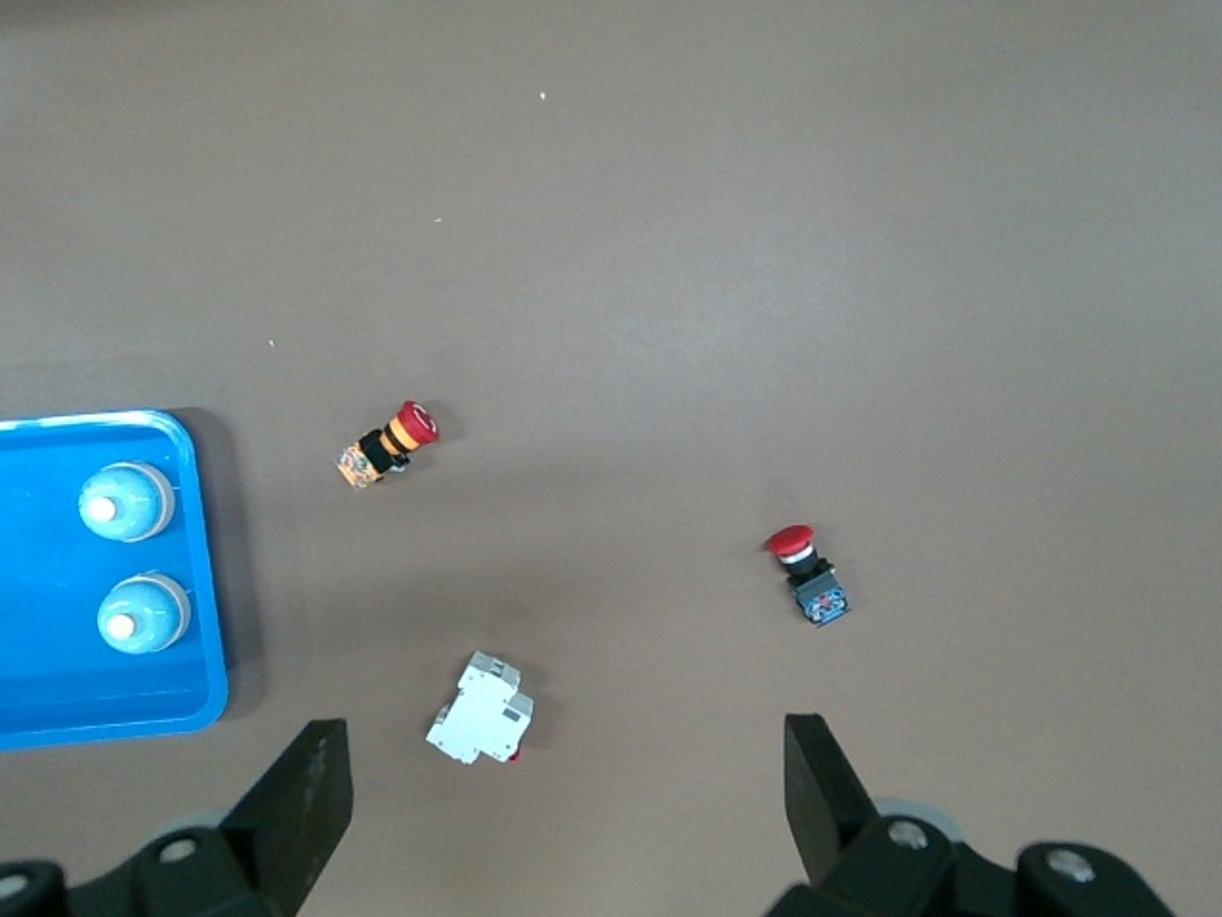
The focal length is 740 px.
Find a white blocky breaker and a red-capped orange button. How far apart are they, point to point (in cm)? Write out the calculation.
White blocky breaker: pixel (480, 709), depth ≈ 59.5 cm
Red-capped orange button: pixel (390, 442), depth ≈ 58.0 cm
Offset in the image plane ≈ 22.6 cm
Depth offset = 59.5 - 58.0 = 1.5 cm
Total distance = √(offset in the image plane² + depth offset²) = √(22.6² + 1.5²) = 22.6 cm
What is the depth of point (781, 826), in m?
0.648
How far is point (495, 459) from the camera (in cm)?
61.0
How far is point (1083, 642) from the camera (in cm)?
63.5
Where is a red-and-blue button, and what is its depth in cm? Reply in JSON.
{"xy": [810, 572], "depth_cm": 59.9}
